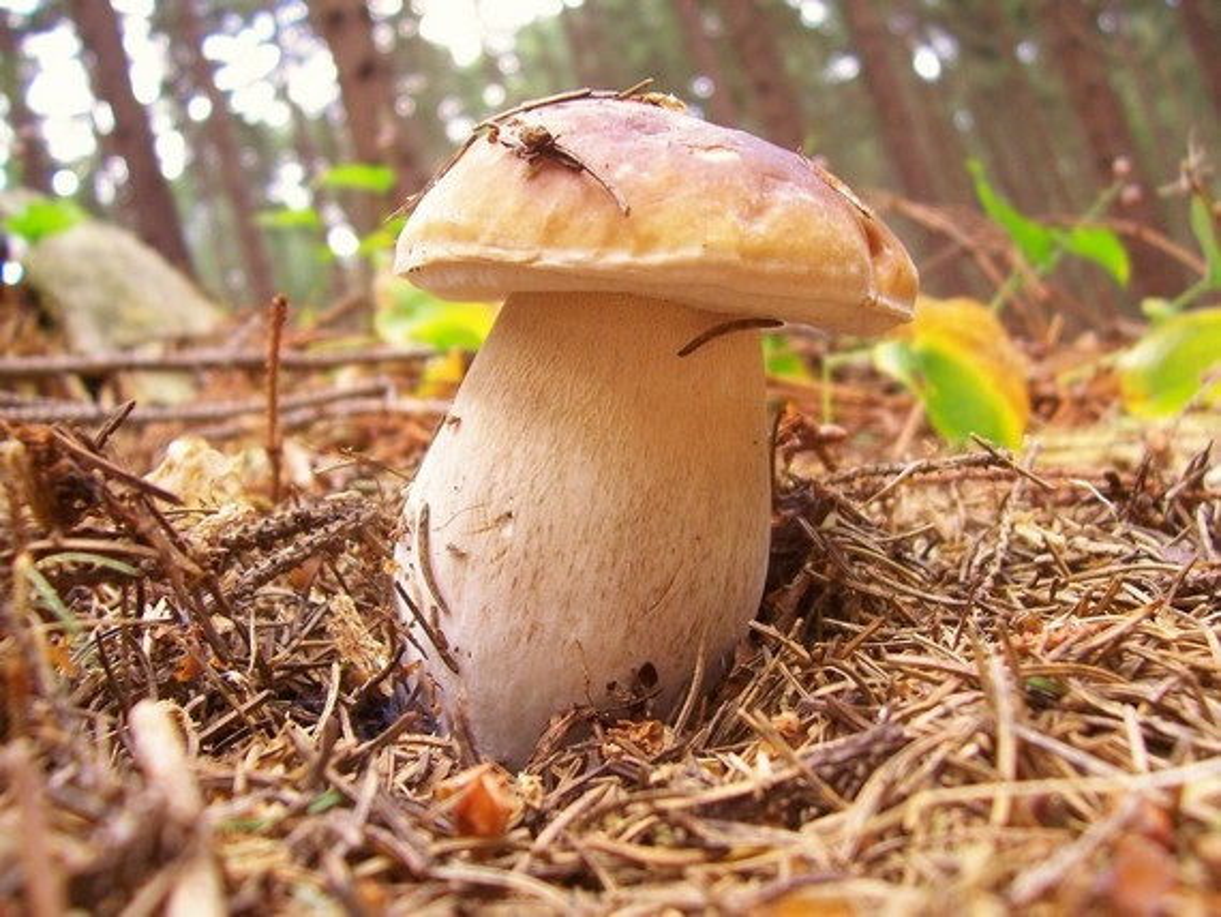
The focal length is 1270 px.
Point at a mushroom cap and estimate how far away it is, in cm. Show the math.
Location: (652, 221)
Endpoints: (429, 191), (905, 251)
Apparent size = √((905 − 429)² + (251 − 191)²) = 480 px
Physical size ≈ 8.1 cm
Distance = focal length × physical size / apparent size = 1270 × 8.1 / 480 = 21.4 cm
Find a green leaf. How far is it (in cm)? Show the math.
Location: (960, 371)
Endpoints: (913, 322), (1020, 444)
Apparent size = √((1020 − 913)² + (444 − 322)²) = 162 px
Physical size ≈ 4.8 cm
Distance = focal length × physical size / apparent size = 1270 × 4.8 / 162 = 37.6 cm
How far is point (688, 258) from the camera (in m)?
0.204
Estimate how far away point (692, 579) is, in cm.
24.2
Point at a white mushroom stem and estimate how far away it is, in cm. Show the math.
Location: (588, 513)
Endpoints: (493, 757), (669, 303)
Apparent size = √((669 − 493)² + (757 − 303)²) = 487 px
Physical size ≈ 9.1 cm
Distance = focal length × physical size / apparent size = 1270 × 9.1 / 487 = 23.7 cm
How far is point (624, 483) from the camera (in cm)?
23.7
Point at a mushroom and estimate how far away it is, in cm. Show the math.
Location: (615, 401)
Endpoints: (513, 761), (692, 118)
Apparent size = √((692 − 513)² + (761 − 118)²) = 667 px
Physical size ≈ 12.4 cm
Distance = focal length × physical size / apparent size = 1270 × 12.4 / 667 = 23.6 cm
